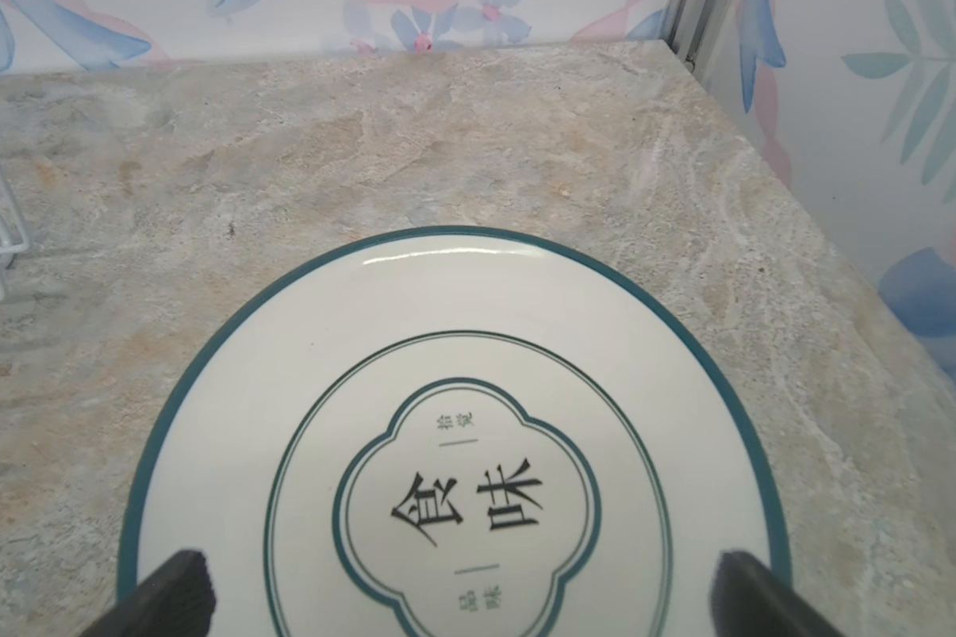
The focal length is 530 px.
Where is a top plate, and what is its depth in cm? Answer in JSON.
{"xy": [457, 463], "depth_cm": 16.7}
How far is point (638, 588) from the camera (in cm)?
14.6
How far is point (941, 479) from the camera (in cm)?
20.0
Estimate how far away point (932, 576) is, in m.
0.18
